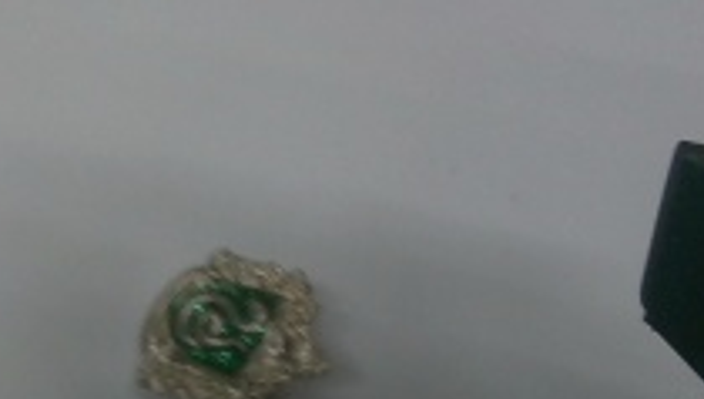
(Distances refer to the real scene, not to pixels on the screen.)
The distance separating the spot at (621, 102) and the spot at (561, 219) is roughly 44 millimetres.
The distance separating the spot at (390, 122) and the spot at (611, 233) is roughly 57 millimetres.
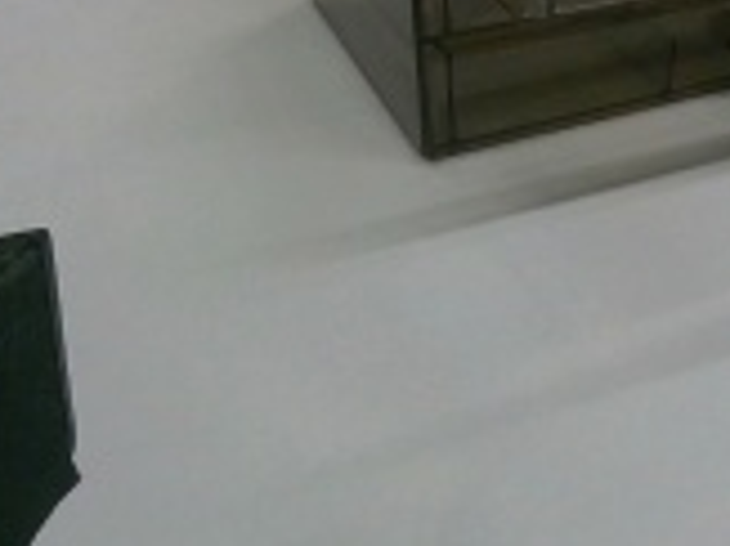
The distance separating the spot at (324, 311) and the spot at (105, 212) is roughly 79 millimetres.
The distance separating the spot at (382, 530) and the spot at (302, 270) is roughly 82 millimetres.
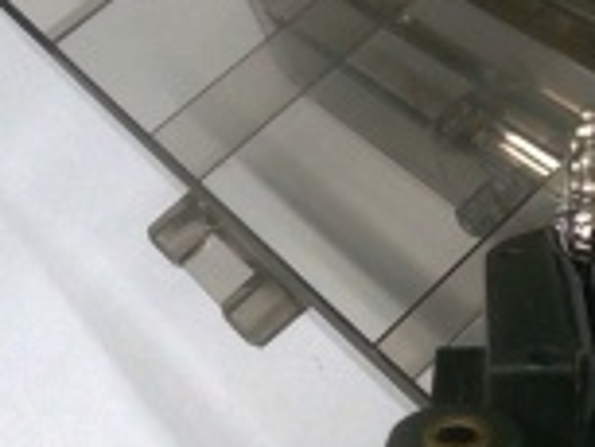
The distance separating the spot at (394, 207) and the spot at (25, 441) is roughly 125 millimetres.
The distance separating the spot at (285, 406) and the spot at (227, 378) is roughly 21 millimetres.
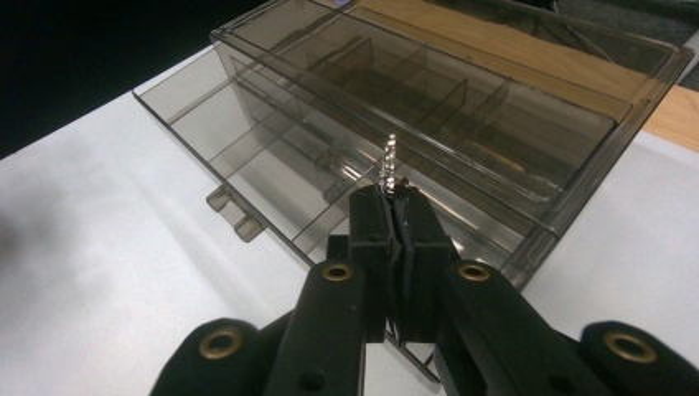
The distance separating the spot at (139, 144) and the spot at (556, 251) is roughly 362 millimetres.
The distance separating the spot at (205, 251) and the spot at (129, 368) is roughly 85 millimetres.
